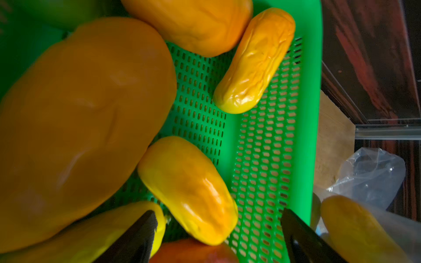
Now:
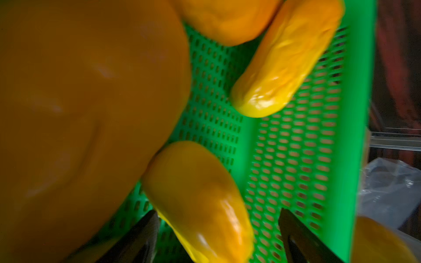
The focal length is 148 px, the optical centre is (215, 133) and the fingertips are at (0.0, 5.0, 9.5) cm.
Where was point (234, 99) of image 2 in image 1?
[216, 99]
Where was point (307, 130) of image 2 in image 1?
[276, 122]
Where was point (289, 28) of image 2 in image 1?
[254, 41]
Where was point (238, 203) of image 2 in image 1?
[217, 180]
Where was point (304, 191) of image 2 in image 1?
[275, 177]
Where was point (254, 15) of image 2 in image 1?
[224, 34]
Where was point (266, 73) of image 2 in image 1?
[239, 76]
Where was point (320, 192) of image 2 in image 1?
[286, 176]
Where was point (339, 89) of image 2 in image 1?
[299, 85]
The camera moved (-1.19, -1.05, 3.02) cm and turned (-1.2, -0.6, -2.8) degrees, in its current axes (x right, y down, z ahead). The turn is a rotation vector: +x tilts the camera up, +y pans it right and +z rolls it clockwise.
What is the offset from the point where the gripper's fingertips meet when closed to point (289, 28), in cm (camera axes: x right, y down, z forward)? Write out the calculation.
In image 1: (254, 41)
Lens distortion: small
Corrected for the turn = (254, 41) rotated by (1.2, 0.6, 2.8) degrees = (261, 38)
Disparity in x = 261 - 289 = -28 px
Pixels from centre = 261 - 215 = 46 px
Depth = (focal length * move right - pixels from centre * move ahead) / disparity = (148 * (-1.19) - 46 * 3.02) / (-28) = (-176.12 - 138.92) / (-28) = -315.04 / (-28) = 11.3 cm
Right of the camera: about 5.7 cm
Down from the camera: about -7.5 cm
From the fingertips = (right, down, depth) - fingertips = (5.7, -7.5, 11.3) - (0.0, 5.0, 9.5) = (5.7, -12.5, 1.8) cm
Between the fingers? no
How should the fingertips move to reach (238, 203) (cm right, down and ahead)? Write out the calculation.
In image 1: (217, 180)
Lens distortion: small
Corrected for the turn = (217, 180) rotated by (1.2, 0.6, 2.8) degrees = (216, 177)
Disparity in y = 177 - 203 = -26 px
Pixels from centre = 177 - 133 = 44 px
Depth = (focal length * move down - pixels from centre * move ahead) / disparity = (148 * (-1.05) - 44 * 3.02) / (-26) = (-155.4 - 132.88) / (-26) = -288.28 / (-26) = 11.1 cm
Right of the camera: about 1.7 cm
Down from the camera: about 4.9 cm
From the fingertips = (right, down, depth) - fingertips = (1.7, 4.9, 11.1) - (0.0, 5.0, 9.5) = (1.7, -0.1, 1.6) cm
Between the fingers? maybe
